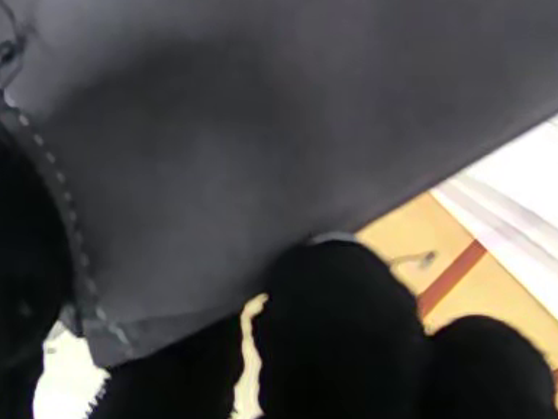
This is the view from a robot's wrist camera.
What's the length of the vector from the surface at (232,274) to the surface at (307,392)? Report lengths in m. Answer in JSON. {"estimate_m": 0.025}
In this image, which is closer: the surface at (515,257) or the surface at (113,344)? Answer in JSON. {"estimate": "surface at (113,344)"}
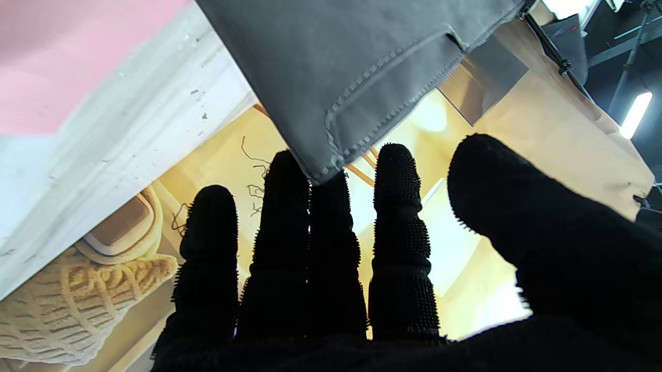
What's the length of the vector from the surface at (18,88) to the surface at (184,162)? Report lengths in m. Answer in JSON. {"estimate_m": 0.360}
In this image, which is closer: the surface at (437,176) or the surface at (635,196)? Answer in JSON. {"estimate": "surface at (437,176)"}
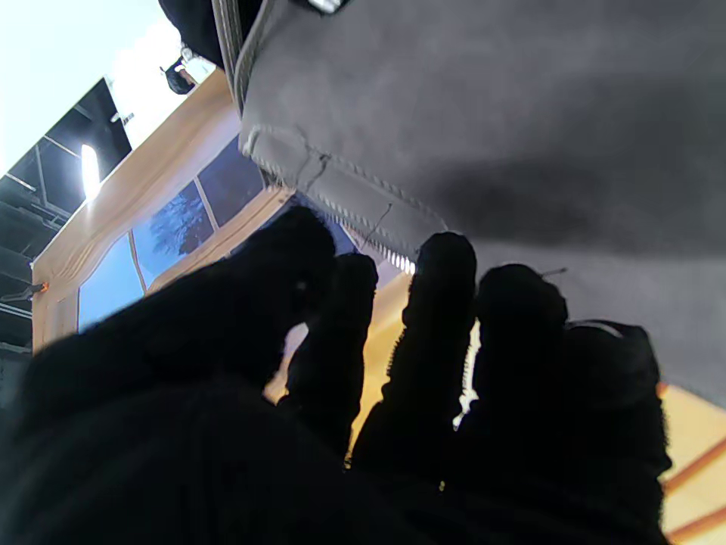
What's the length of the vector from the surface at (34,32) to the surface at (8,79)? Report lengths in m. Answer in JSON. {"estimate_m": 0.125}
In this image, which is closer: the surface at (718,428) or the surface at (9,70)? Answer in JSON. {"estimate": "surface at (718,428)"}
